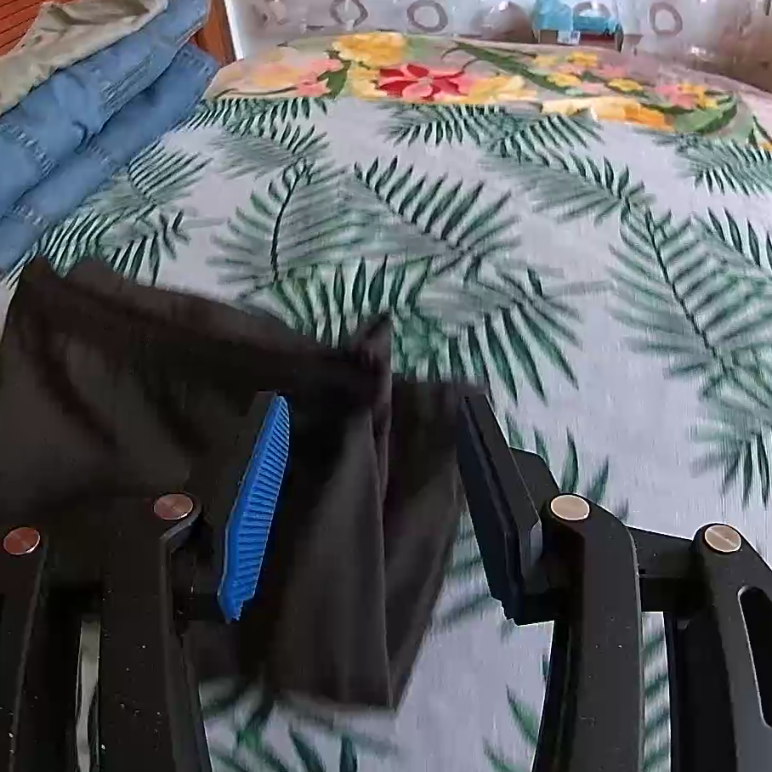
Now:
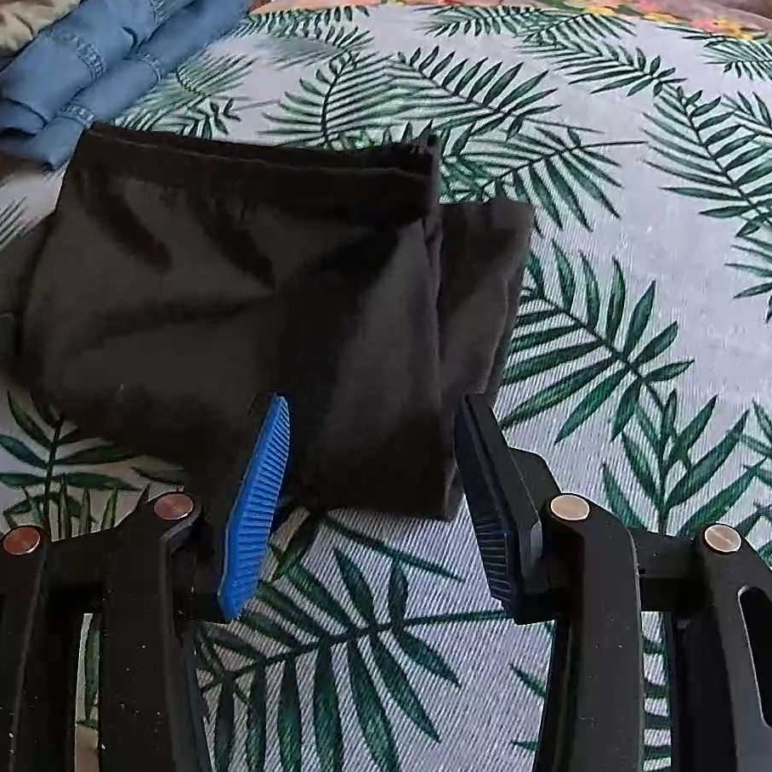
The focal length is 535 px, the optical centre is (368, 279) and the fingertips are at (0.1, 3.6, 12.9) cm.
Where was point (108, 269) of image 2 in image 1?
[52, 437]
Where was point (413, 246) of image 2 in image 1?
[361, 440]
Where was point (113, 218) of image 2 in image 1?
[57, 388]
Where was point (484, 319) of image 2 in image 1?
[432, 512]
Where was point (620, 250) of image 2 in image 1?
[575, 424]
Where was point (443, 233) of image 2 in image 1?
[392, 417]
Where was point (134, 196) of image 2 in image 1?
[77, 363]
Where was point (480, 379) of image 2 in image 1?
[426, 580]
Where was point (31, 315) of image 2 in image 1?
out of view
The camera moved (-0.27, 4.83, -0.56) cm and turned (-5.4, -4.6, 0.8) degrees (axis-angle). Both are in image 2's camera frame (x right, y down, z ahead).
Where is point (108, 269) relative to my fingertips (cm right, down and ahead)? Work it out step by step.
In image 1: (52, 437)
Lens distortion: too large to triangulate
Estimated depth ≈ 17.9 cm
Right of the camera ≈ -9.5 cm
Down from the camera ≈ -0.4 cm
Offset = (right, down, depth) - fingertips = (-9.5, -0.4, 17.9) - (0.1, 3.6, 12.9) = (-9.6, -4.0, 5.0) cm
Would closing now pinch that exact spot? no
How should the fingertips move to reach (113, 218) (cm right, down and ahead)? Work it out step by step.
In image 1: (57, 388)
Lens distortion: too large to triangulate
Estimated depth ≈ 18.9 cm
Right of the camera ≈ -9.9 cm
Down from the camera ≈ -2.4 cm
Offset = (right, down, depth) - fingertips = (-9.9, -2.4, 18.9) - (0.1, 3.6, 12.9) = (-10.0, -6.0, 6.0) cm
Would closing now pinch that exact spot? no
